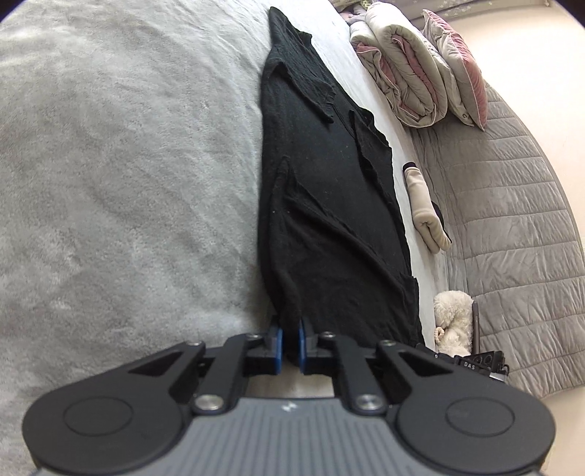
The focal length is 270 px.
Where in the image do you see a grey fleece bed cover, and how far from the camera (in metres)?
(128,183), 0.097 metres

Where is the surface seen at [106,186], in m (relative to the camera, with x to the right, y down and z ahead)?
(-0.072, -0.028, 0.088)

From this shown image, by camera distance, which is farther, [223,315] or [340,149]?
[340,149]

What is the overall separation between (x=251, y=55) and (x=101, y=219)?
0.690 ft

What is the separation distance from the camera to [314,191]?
0.22 meters

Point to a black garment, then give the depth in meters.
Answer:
(329, 190), 0.241 meters

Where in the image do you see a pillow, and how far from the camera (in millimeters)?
(464,72), 720 millimeters

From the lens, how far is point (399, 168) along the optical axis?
62.0 cm

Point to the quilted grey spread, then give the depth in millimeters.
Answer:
(512, 220), 766 millimeters

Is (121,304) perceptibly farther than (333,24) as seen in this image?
No

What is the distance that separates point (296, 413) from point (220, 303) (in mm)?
78

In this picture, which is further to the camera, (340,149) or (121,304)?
(340,149)

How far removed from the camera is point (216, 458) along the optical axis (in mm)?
41

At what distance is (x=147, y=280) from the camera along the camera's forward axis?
0.318 ft

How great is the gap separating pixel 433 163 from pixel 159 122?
1.17m

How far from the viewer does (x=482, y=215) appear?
32.71 inches

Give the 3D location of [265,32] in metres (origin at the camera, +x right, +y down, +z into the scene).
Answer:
(-0.026, -0.265, 0.240)

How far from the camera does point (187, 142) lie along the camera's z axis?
0.414 feet

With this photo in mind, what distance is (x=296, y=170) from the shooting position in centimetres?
20.3

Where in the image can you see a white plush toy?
(453,319)

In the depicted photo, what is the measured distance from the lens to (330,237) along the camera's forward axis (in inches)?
8.47

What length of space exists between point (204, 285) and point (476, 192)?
3.669 feet
